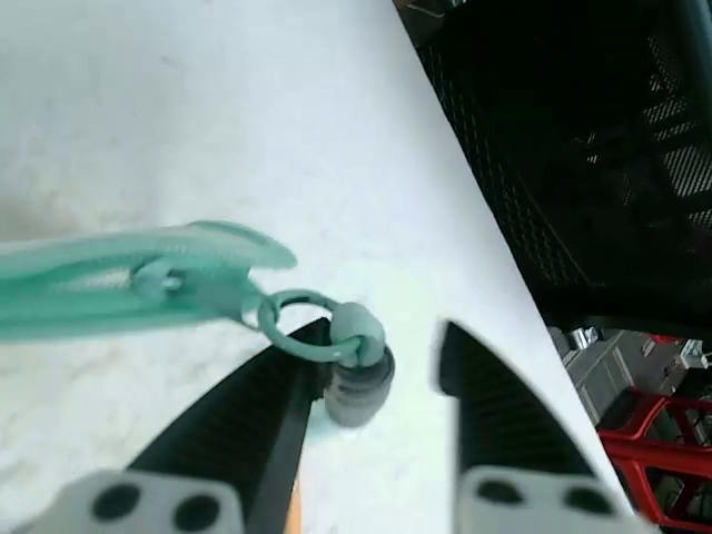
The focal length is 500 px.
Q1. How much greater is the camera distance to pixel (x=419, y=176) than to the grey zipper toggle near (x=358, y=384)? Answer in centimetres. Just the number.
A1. 31.2

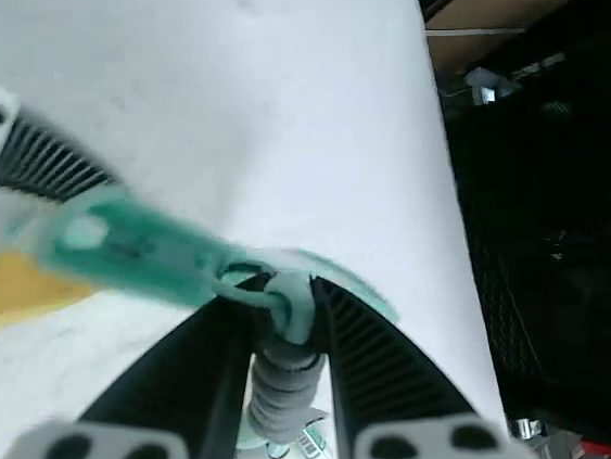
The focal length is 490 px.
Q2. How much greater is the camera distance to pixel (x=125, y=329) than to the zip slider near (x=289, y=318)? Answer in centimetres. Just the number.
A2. 20.0

